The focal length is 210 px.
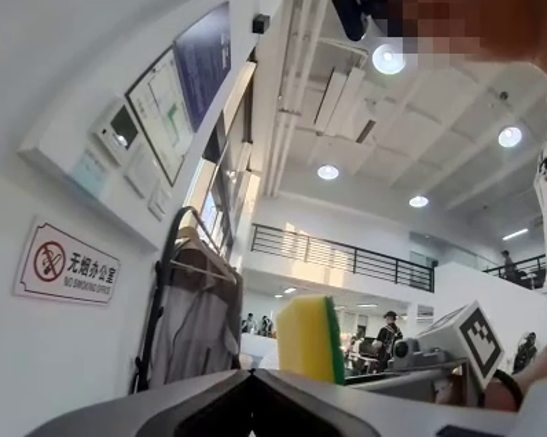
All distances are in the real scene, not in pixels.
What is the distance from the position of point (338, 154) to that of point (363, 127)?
140.5 cm

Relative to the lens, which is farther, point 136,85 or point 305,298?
point 136,85

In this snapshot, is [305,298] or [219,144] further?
[219,144]

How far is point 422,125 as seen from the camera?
13.324 feet

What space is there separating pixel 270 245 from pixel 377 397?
4922 mm

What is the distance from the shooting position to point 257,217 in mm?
5205

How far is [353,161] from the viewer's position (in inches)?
206.71

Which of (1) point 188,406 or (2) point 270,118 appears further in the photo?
(2) point 270,118

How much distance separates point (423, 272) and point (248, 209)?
17.172 feet

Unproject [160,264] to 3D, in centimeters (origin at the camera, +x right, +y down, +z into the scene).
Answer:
(-33.7, 12.8, 55.2)

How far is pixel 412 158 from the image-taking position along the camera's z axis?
4847 millimetres

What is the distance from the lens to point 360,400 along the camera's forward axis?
0.057 meters

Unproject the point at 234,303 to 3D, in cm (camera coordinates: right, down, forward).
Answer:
(-16.3, 35.4, 81.1)

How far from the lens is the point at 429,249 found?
563.0cm

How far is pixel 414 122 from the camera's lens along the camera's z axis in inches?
160.03

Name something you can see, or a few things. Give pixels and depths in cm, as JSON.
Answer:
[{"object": "sponge", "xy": [305, 341], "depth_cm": 12.7}]

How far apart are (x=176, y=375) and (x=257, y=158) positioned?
4.415 m

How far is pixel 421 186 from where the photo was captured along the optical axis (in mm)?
5636
